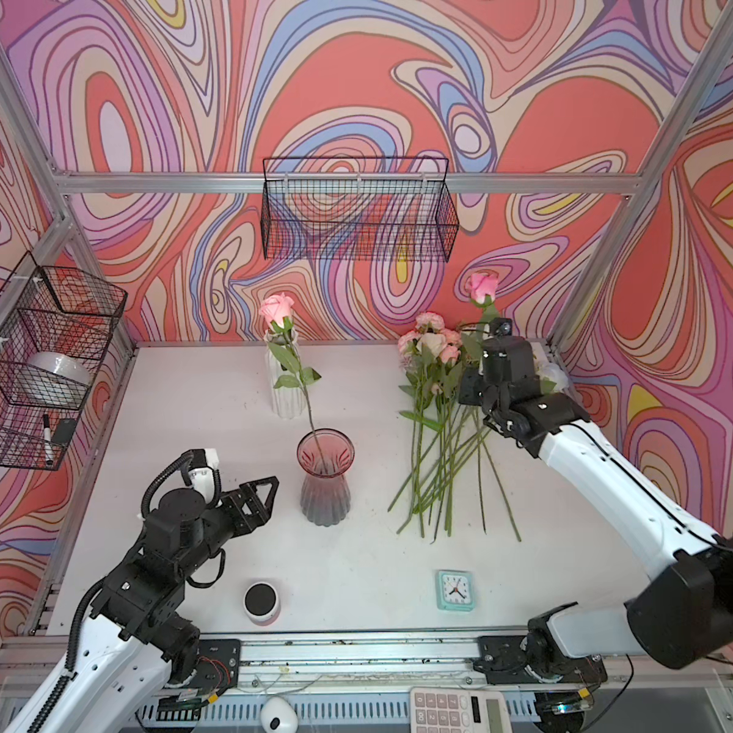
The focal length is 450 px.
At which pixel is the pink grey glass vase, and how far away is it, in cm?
(325, 455), 82.0 cm
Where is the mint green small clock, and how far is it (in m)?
(455, 587), 0.809 m
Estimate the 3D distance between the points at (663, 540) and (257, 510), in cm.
48.0
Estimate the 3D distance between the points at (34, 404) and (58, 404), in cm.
4.0
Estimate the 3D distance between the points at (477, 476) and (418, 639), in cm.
30.4
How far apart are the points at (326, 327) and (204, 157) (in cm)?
52.2
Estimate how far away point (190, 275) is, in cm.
111.9
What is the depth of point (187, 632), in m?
0.659
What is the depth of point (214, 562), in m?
0.637
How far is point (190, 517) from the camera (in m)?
0.543
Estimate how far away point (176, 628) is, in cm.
66.2
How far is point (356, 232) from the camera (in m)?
1.048
